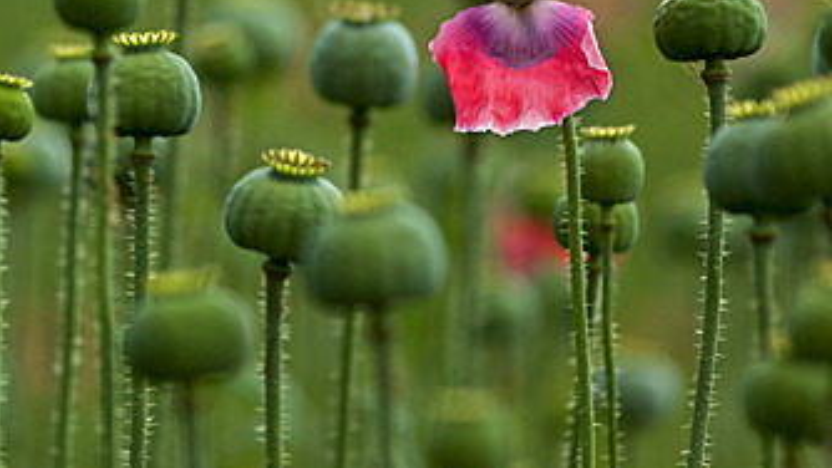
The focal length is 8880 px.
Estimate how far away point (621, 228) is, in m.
2.845
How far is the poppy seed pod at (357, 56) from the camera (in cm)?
293.5
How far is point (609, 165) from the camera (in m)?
2.830
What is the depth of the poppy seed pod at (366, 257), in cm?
266.0
